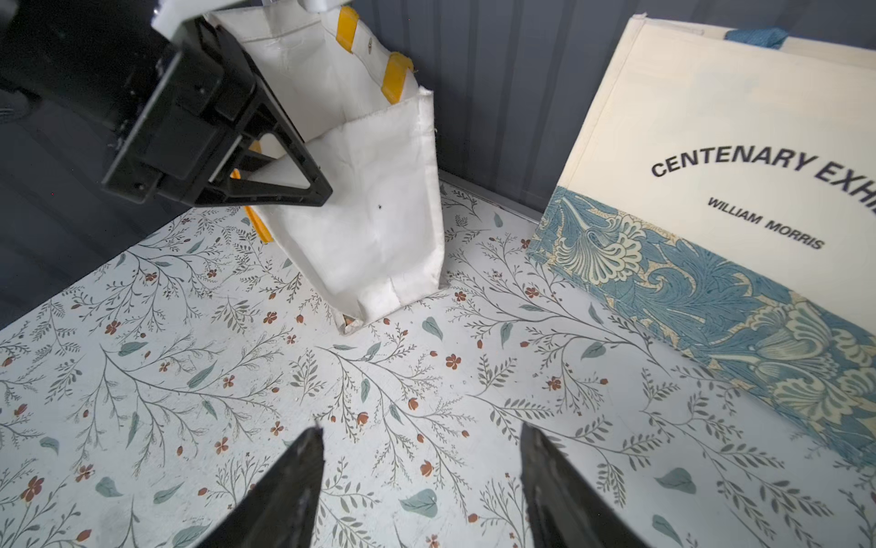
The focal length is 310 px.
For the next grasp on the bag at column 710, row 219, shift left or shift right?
right
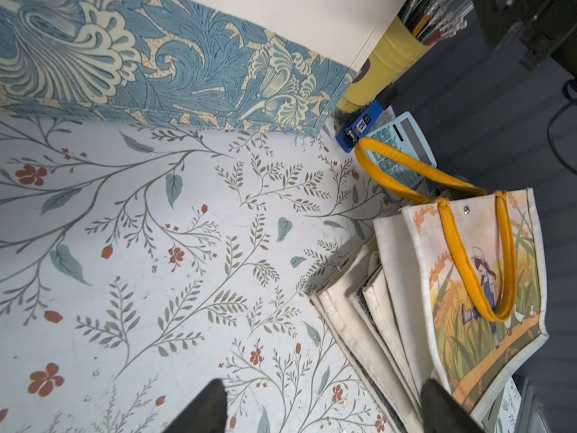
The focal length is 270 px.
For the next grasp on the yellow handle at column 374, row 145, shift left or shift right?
right
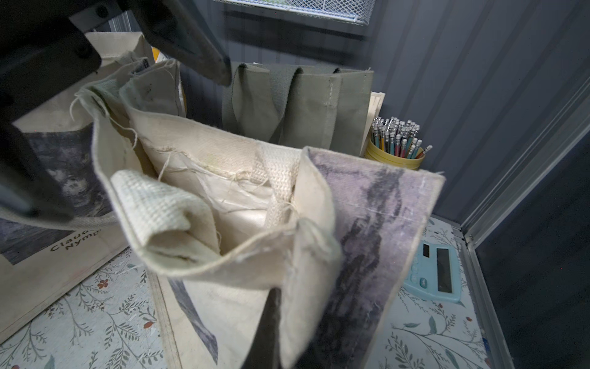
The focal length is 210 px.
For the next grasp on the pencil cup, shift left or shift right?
right
